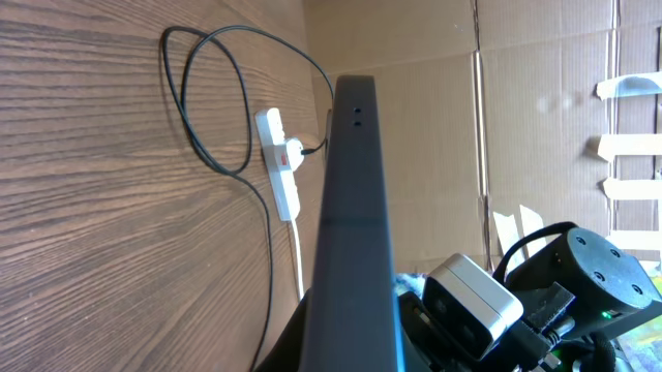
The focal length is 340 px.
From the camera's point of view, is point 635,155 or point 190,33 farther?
point 635,155

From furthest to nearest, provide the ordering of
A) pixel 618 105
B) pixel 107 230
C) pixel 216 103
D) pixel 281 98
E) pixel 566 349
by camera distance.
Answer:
1. pixel 618 105
2. pixel 281 98
3. pixel 216 103
4. pixel 107 230
5. pixel 566 349

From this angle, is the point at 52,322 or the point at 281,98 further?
the point at 281,98

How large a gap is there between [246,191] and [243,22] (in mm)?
283

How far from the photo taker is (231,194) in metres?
0.47

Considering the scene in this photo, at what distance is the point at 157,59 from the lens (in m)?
0.35

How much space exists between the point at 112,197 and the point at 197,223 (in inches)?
4.64

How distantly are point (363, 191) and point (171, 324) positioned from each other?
33.5 cm

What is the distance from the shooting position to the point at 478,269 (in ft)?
0.58

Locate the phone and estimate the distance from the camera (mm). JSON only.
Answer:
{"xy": [351, 207], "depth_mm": 78}

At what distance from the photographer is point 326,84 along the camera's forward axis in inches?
37.30

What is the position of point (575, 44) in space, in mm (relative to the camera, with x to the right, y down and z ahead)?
(584, -340, 795)

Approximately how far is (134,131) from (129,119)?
12mm

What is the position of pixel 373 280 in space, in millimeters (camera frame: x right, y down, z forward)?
(8, 18, 64)

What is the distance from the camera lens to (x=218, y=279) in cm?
42.3

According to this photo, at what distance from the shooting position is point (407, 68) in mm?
891

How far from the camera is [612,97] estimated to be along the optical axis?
79.7cm

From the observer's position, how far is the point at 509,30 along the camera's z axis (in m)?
0.82
